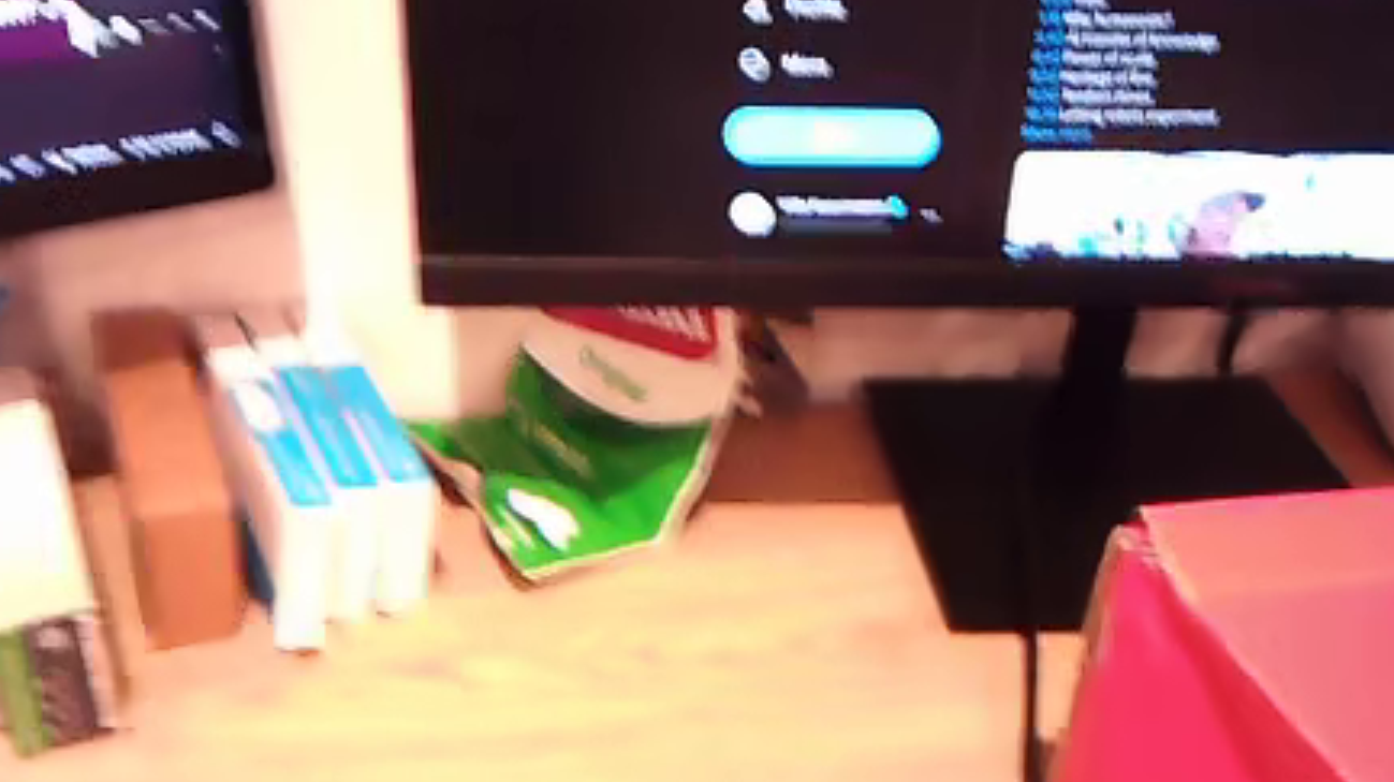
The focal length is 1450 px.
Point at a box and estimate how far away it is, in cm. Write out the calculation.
Pixel: (169, 471)
Endpoints: (121, 483), (219, 467)
Span in pixels = √((219 − 121)² + (483 − 467)²) = 99 px
Physical span ≈ 3.2 cm
Depth = focal length × physical span ÷ span in pixels = 1450 × 3.2 ÷ 99 = 46.9 cm
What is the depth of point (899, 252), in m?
0.483
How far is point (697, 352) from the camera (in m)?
0.577
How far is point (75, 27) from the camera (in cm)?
45.9
